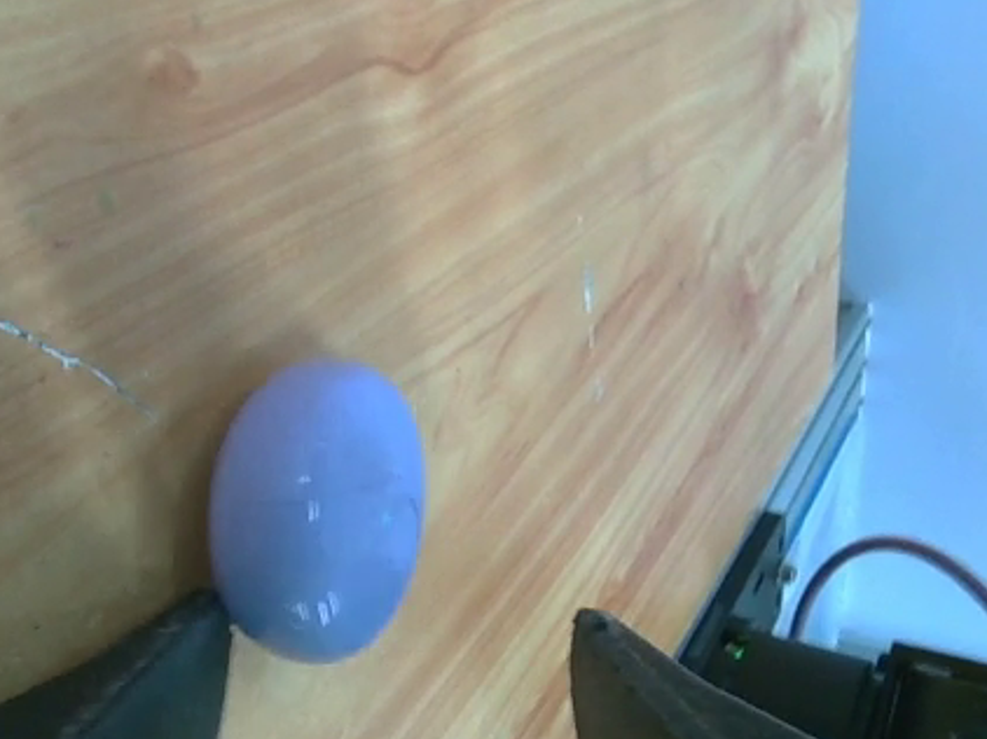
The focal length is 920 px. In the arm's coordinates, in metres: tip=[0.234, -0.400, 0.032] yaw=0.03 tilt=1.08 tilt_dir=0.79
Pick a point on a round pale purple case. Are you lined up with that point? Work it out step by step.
Round pale purple case: pixel (319, 475)
Going straight down, the gripper lands at: (385, 619)
Offset right in the picture ≈ -0.016 m
Offset up in the picture ≈ 0.026 m
Picture right, in the arm's axes = (cos(yaw), sin(yaw)) = (cos(0.03), sin(0.03)) = (1.000, 0.030)
Picture up, in the arm's axes = (-sin(yaw), cos(yaw)) = (-0.030, 1.000)
Move = offset right × picture right + offset up × picture up = -0.016 × (1.000, 0.030) + 0.026 × (-0.030, 1.000) = (-0.017, 0.026) m
Target = tip + move = (0.234, -0.400) + (-0.017, 0.026) = (0.217, -0.374) m
Distance to move = √((-0.017)² + 0.026²) = 0.031 m
Lined up (within 0.02 m)? 0.031 ≥ 0.02, so no
